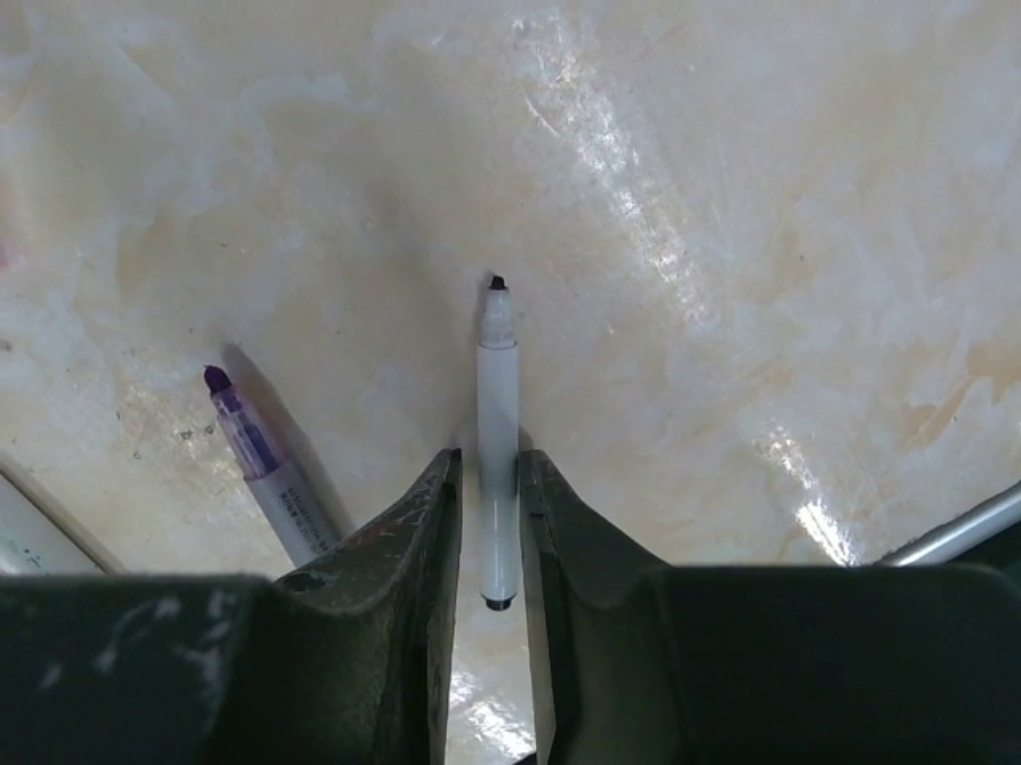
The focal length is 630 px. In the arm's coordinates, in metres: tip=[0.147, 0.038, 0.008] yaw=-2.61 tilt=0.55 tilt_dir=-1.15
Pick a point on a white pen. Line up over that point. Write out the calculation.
White pen: pixel (498, 346)
Spot straight below the gripper: (494, 472)
Offset right in the image ≈ 0.002 m
Offset up in the image ≈ 0.030 m
Image right, in the arm's axes = (cos(yaw), sin(yaw)) = (cos(-2.61), sin(-2.61)) = (-0.862, -0.507)
Image up, in the arm's axes = (-sin(yaw), cos(yaw)) = (0.507, -0.862)
Move = offset right × image right + offset up × image up = 0.002 × (-0.862, -0.507) + 0.030 × (0.507, -0.862) = (0.013, -0.027) m
Target = tip + move = (0.147, 0.038) + (0.013, -0.027) = (0.160, 0.011) m
Distance to move = √(0.013² + (-0.027)²) = 0.030 m
Lined up already (within 0.02 m)? 0.030 ≥ 0.02, so no
